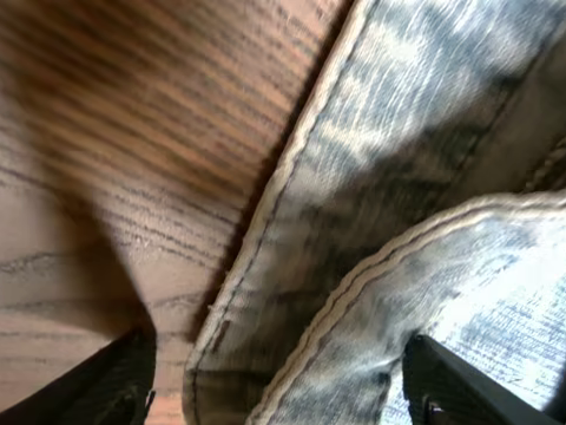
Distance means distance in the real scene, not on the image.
**Question:** How far from the spot at pixel <54, 217> is the spot at pixel <396, 48>?
**Answer:** Approximately 71 millimetres.

**Question:** How far from the spot at pixel <199, 204> is the spot at pixel <467, 148>?
**Answer:** Approximately 57 millimetres.

**Question:** How far from the spot at pixel <269, 376> is the spot at pixel <546, 291>?
**Answer:** Approximately 82 millimetres.

**Question:** Between the spot at pixel <54, 217> and the spot at pixel <546, 291>, which is nearer the lens?
**Answer:** That's the spot at pixel <54, 217>.

**Question:** The spot at pixel <199, 204> is how far from the camera?
**Answer:** It's roughly 79 millimetres from the lens.

**Question:** Depth of the spot at pixel <269, 376> from the viewer?
**Answer:** 95 millimetres.

**Question:** distance camera the spot at pixel <396, 48>
**Answer:** About 67 millimetres.

